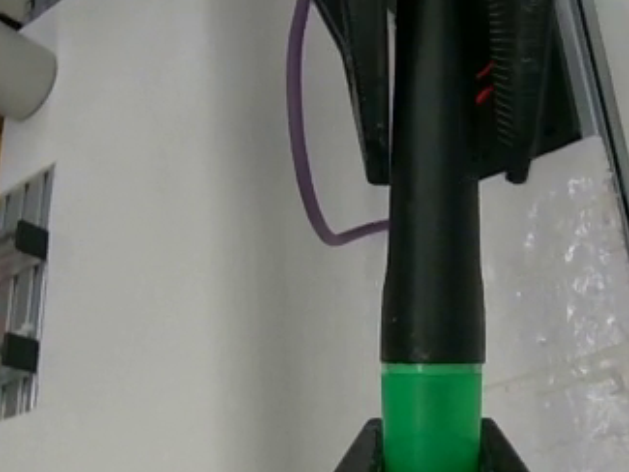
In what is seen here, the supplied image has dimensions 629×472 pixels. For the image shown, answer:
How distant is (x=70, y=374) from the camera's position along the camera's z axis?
652mm

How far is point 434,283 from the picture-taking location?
0.11m

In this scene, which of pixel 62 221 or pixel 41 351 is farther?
pixel 62 221

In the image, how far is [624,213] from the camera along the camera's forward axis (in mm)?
389

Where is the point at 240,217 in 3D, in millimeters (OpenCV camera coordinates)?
(-53, -12, 585)

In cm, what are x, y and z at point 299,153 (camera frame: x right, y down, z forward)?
(-0.9, -5.8, 56.5)

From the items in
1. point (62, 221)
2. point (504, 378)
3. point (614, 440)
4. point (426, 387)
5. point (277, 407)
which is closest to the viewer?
point (426, 387)

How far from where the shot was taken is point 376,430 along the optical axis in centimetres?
12.5

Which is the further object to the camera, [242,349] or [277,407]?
[242,349]

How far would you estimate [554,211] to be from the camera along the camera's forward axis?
413mm

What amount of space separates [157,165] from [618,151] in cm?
39.8

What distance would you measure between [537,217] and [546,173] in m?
0.03

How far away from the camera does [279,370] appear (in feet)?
1.66

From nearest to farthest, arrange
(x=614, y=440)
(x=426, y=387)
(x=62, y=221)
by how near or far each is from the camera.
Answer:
(x=426, y=387), (x=614, y=440), (x=62, y=221)

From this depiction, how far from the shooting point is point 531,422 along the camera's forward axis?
1.236 ft

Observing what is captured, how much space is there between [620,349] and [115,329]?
16.27 inches

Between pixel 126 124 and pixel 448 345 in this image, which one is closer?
pixel 448 345

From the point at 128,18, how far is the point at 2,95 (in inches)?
5.84

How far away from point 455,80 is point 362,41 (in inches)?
0.62

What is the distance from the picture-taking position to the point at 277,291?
53.2cm

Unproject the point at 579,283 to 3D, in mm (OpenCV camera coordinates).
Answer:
(140, 24, 388)

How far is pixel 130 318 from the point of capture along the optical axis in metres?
0.63

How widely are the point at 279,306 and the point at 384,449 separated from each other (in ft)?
1.35
